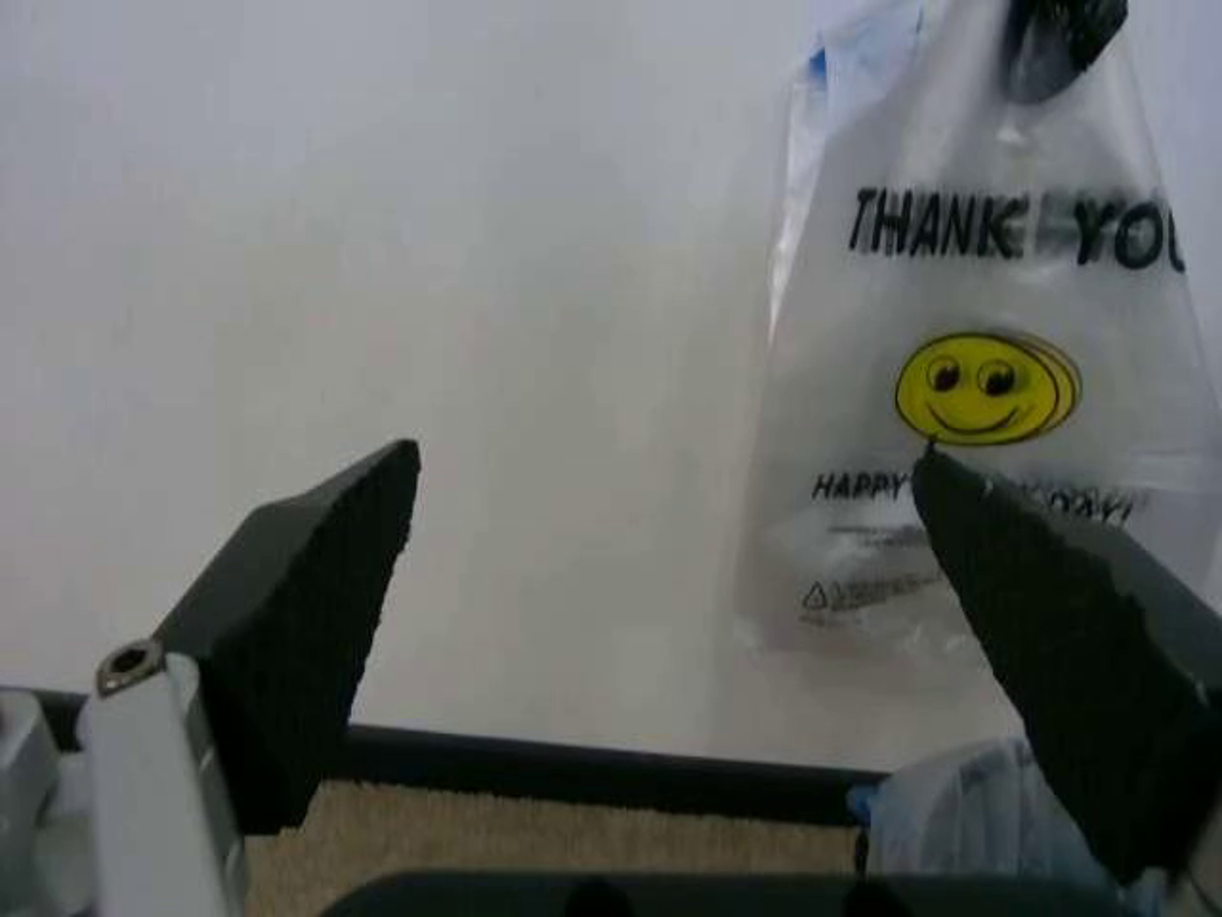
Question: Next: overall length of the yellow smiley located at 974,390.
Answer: 11.9 cm

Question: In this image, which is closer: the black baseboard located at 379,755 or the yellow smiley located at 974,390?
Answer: the yellow smiley

